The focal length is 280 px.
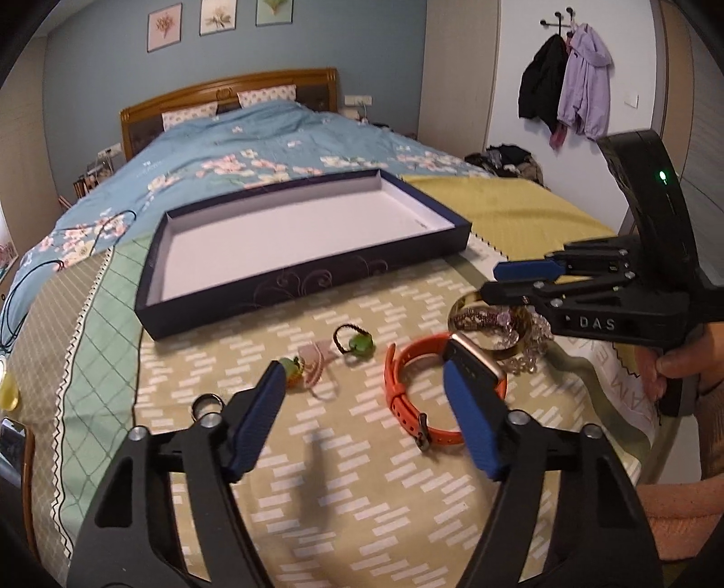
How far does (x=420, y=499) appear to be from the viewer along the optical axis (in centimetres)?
10.2

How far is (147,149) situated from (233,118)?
0.618 meters

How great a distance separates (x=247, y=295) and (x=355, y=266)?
0.084 meters

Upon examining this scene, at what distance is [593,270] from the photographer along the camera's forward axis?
0.478 ft

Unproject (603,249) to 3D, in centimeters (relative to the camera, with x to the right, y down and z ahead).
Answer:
(17.0, -3.0, 14.3)

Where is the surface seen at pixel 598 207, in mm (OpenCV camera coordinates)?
(1312, -470, 1103)

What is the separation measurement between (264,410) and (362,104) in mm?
2625

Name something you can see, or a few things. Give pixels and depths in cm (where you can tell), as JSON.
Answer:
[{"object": "green hair tie", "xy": [358, 344]}, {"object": "silver ring", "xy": [205, 400]}, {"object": "orange watch", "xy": [401, 362], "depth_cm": 15.4}, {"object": "gold bangle", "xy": [466, 312]}, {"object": "dark blue shallow box", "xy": [290, 283], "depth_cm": 19.4}]

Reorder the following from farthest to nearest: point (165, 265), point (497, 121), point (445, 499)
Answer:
point (497, 121) > point (165, 265) > point (445, 499)

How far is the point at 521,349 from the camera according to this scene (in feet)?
0.565

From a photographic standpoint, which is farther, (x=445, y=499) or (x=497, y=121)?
(x=497, y=121)

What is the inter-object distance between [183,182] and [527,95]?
5.931 feet

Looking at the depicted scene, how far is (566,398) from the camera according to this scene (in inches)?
5.43

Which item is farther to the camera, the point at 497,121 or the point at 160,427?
the point at 497,121

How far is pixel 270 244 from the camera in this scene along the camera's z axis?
0.858ft

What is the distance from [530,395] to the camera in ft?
0.475

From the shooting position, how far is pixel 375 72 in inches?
75.22

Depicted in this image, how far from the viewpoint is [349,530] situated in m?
0.090
